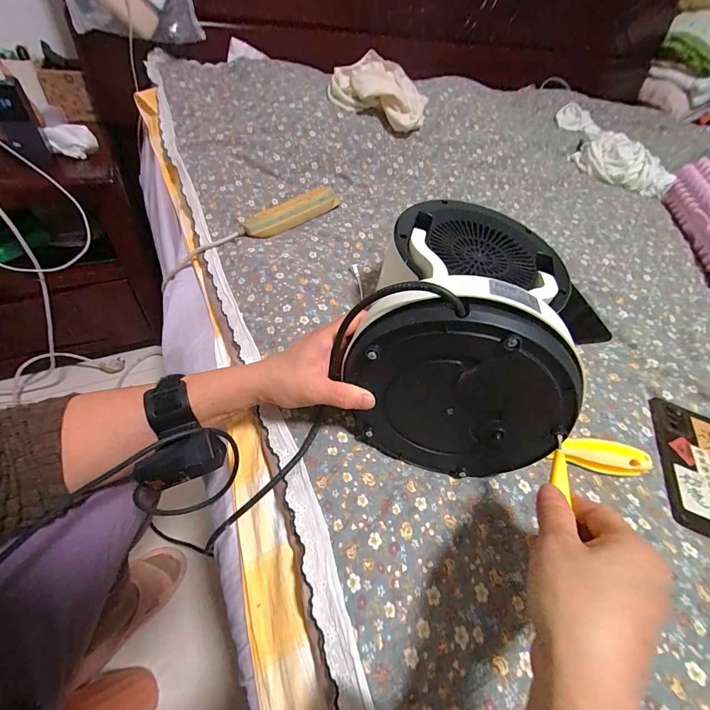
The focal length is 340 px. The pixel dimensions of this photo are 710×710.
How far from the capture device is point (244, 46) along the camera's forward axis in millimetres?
825

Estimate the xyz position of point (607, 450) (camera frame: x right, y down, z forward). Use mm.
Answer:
(260, 98, 353)

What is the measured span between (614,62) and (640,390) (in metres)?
1.616

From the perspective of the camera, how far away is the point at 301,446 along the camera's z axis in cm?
36.0

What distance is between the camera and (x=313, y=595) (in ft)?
0.937

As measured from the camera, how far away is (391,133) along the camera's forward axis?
28.97 inches

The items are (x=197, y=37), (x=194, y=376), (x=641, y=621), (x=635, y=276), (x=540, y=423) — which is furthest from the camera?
(x=197, y=37)

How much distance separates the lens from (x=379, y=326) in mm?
273

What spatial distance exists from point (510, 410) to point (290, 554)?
244 mm

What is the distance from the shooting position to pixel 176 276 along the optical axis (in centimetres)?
59.3

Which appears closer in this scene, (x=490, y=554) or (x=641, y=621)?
(x=641, y=621)

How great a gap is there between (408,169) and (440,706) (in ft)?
2.668

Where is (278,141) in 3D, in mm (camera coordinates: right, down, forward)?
(-150, -420, 674)

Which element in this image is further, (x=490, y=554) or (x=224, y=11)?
(x=224, y=11)

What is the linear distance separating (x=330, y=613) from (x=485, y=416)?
204 millimetres

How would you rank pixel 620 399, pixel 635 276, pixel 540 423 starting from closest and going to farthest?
pixel 540 423 → pixel 620 399 → pixel 635 276

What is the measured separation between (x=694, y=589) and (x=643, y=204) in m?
0.843

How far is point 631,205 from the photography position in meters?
0.791

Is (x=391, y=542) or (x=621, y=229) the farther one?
(x=621, y=229)

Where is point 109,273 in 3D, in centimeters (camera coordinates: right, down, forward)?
(-61.6, -20.4, 86.2)

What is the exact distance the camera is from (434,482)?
347 mm

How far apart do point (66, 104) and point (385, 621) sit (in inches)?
47.58

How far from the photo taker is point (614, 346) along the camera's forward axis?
19.66 inches
